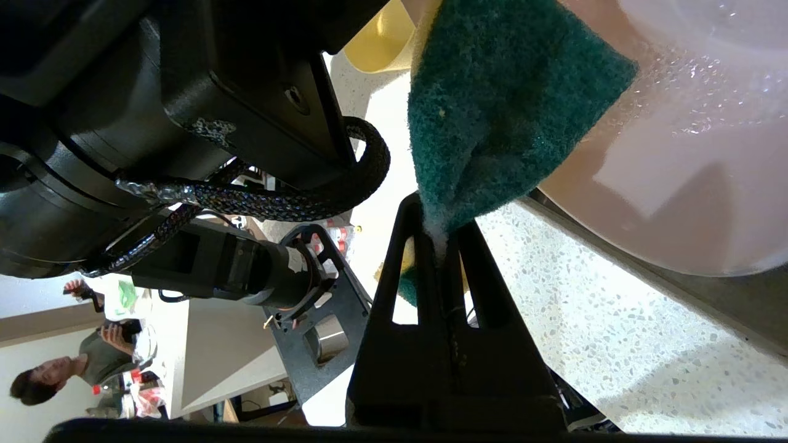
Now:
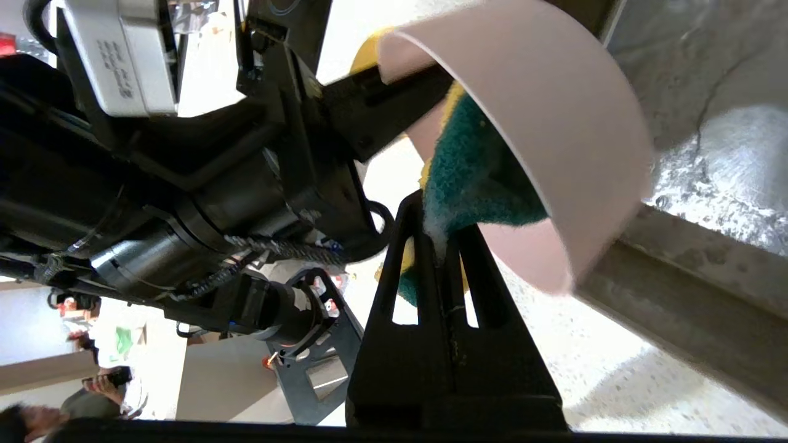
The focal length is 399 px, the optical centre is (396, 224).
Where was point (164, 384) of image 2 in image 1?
[171, 337]
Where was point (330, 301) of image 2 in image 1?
[328, 261]
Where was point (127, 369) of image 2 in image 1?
[135, 321]
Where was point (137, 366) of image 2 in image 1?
[144, 318]
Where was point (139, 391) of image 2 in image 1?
[148, 343]
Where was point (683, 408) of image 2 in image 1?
[768, 414]
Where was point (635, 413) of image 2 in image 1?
[697, 412]
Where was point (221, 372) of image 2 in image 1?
[229, 323]
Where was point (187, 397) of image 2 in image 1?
[194, 351]
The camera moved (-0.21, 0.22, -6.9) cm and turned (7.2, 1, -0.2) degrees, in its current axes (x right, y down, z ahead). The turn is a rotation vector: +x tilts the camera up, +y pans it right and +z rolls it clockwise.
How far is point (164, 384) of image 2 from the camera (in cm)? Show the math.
Match in image 1: (171, 337)
Lens distortion: small
With the camera's turn undone = (171, 337) rotated by (-7.2, -1, 0.2) degrees = (151, 394)
Disparity in x = 151 − 164 = -13 px
Pixels from centre = 151 − 396 = -245 px
Depth = (focal length × move right − pixels from centre × move ahead) / disparity = (399 × (-0.21) − (-245) × (-6.9)) / (-13) = (-83.79 − 1690.5) / (-13) = -1774.29 / (-13) = 136.5 cm
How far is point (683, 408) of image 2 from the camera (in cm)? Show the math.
Match in image 1: (768, 414)
Lens distortion: small
With the camera's turn undone = (768, 414) rotated by (-7.2, -1, 0.2) degrees = (780, 477)
Disparity in x = 780 − 683 = 97 px
Pixels from centre = 780 − 396 = 384 px
Depth = (focal length × move right − pixels from centre × move ahead) / disparity = (399 × (-0.21) − 384 × (-6.9)) / 97 = (-83.79 − (-2649.6)) / 97 = 2565.81 / 97 = 26.5 cm
